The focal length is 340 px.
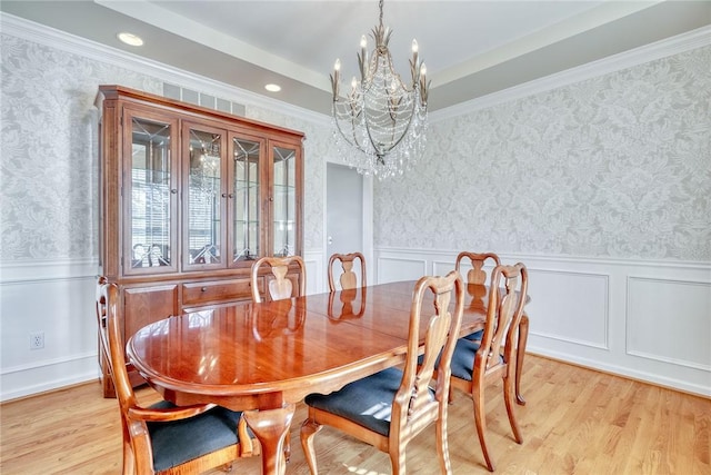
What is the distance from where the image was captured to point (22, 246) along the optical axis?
2342 mm

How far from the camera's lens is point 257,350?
1.23 metres

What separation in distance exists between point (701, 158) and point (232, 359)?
133 inches

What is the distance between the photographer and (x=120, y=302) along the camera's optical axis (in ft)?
7.59

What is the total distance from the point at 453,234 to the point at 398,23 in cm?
224

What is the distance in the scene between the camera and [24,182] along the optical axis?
234 centimetres

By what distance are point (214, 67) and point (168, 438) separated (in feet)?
9.39

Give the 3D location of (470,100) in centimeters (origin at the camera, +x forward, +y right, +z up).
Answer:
(374, 126, 150)

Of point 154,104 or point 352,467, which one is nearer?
point 352,467

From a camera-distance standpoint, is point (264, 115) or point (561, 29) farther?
point (264, 115)

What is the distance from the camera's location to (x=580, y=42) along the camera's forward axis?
2621 mm

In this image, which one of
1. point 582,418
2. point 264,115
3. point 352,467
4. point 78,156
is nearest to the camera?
point 352,467

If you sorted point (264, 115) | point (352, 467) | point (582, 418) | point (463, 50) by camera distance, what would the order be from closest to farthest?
point (352, 467), point (582, 418), point (463, 50), point (264, 115)

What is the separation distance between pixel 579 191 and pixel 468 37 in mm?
1653

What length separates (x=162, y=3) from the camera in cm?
238

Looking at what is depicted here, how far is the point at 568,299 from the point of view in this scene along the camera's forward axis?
3119 millimetres

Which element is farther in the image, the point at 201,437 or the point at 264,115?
the point at 264,115

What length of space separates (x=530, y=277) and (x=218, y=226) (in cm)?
296

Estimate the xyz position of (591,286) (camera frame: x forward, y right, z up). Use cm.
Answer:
(299, 207, -43)

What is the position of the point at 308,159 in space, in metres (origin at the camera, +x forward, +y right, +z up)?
(4.07, -0.56, 0.93)

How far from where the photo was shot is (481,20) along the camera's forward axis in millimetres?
2584

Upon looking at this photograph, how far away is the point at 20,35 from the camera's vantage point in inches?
91.7

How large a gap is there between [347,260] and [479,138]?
2.20 meters
